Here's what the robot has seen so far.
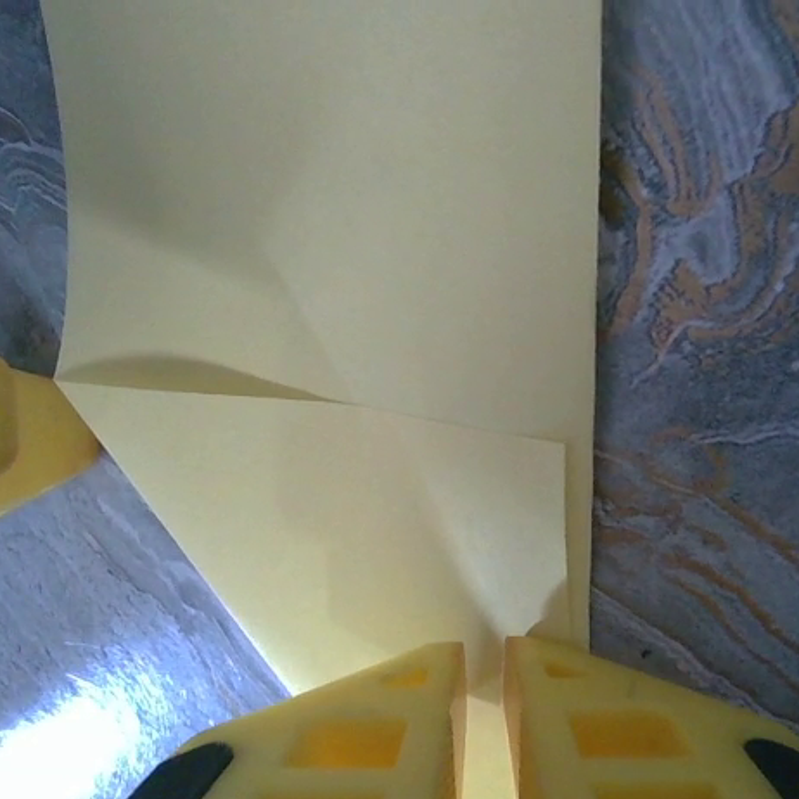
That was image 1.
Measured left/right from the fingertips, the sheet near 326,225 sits 2.2 cm left.
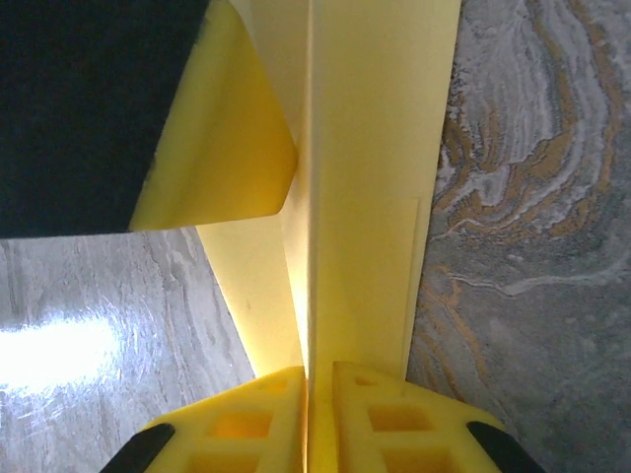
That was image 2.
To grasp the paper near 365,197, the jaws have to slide right.
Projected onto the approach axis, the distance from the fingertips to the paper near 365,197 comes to 2.2 cm.
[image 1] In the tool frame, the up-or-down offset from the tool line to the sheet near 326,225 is 5.6 cm up.
